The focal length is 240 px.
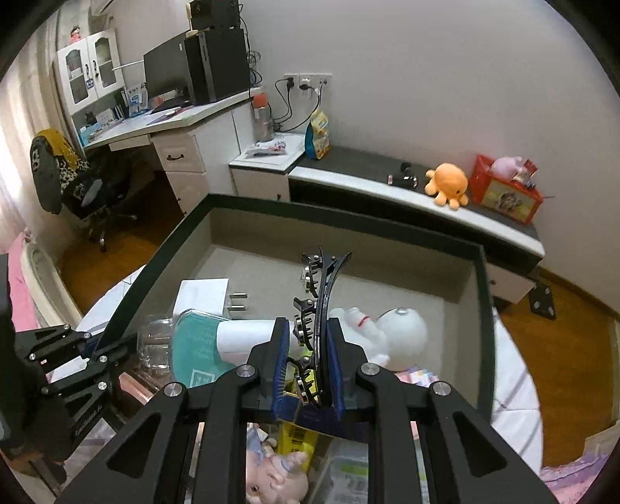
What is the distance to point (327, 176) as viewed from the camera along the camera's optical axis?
918mm

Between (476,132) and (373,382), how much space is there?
1.185 m

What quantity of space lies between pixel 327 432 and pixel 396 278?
0.495 ft

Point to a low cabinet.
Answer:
(426,198)

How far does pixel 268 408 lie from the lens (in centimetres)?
6.2

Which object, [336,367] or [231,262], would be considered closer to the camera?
[336,367]

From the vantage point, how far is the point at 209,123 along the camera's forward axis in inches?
31.38

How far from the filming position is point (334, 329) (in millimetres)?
102

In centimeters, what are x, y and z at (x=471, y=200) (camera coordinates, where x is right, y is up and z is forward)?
(70.2, 27.6, 80.7)

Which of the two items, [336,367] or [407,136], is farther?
[407,136]

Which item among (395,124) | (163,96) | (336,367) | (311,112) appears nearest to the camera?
(336,367)

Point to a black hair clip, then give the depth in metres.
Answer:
[322, 287], 0.125 metres

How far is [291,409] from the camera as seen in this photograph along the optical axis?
125 mm

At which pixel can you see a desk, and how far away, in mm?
(182, 128), 739 mm

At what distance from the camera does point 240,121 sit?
951mm

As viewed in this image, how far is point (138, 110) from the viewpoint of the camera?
1.256 meters

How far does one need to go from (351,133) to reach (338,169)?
0.267 m

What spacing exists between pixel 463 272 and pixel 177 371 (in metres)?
0.245

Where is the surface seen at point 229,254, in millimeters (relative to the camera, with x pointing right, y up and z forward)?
(-81, 12, 248)

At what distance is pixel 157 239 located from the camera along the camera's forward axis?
134.5cm
